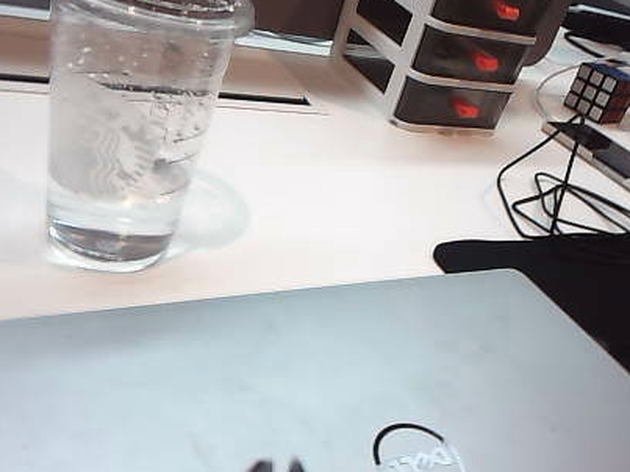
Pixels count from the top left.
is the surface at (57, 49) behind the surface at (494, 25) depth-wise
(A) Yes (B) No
B
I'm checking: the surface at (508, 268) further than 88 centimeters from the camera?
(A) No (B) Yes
A
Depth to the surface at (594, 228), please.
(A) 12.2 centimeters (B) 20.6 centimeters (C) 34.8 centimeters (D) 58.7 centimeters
D
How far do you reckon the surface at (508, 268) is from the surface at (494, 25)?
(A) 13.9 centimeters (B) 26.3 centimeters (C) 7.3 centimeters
B
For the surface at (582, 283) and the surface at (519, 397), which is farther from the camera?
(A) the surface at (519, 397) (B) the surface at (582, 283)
B
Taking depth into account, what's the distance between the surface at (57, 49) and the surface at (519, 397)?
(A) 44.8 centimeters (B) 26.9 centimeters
B
